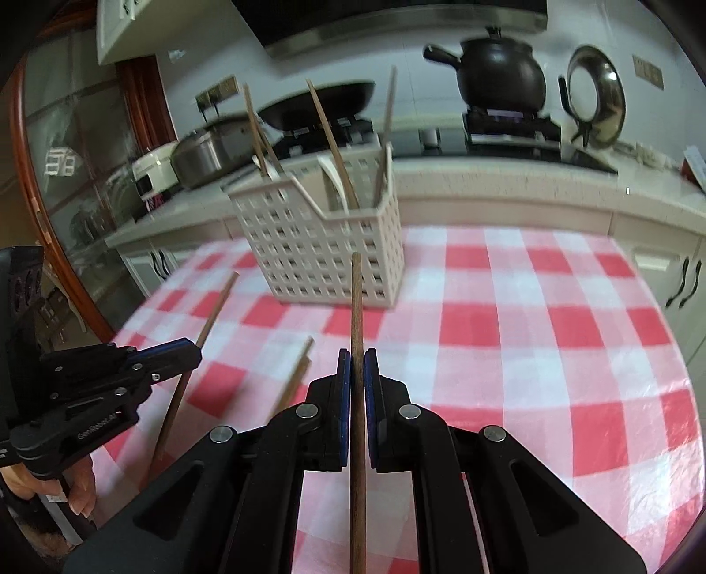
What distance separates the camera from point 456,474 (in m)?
0.050

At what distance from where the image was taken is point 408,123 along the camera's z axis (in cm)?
76.0

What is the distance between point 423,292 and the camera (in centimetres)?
28.5

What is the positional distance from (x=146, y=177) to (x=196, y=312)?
905 mm

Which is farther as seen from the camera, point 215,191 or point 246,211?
point 215,191

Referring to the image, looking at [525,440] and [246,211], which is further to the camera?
[246,211]

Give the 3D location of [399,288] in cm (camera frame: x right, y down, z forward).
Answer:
(5.0, -0.4, 29.8)

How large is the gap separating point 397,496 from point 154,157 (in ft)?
4.135

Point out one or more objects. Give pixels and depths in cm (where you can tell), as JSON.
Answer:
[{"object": "white lattice utensil basket", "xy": [318, 252], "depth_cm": 24.8}, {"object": "counter", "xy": [530, 186], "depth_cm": 28.6}, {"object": "checked cloth", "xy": [530, 331], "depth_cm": 21.0}, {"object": "propped lid", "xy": [596, 97]}]

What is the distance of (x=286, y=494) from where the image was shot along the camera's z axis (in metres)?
0.046

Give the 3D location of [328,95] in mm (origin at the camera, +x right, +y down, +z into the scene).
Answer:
(-56, -419, 470)

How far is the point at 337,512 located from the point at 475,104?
0.681 m

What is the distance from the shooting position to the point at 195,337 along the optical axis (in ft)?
0.984

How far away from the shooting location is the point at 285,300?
31.2cm

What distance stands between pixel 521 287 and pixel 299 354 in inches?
9.51

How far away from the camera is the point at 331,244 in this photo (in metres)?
0.241

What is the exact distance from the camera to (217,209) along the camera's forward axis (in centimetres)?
47.9

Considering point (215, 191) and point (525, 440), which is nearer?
point (525, 440)
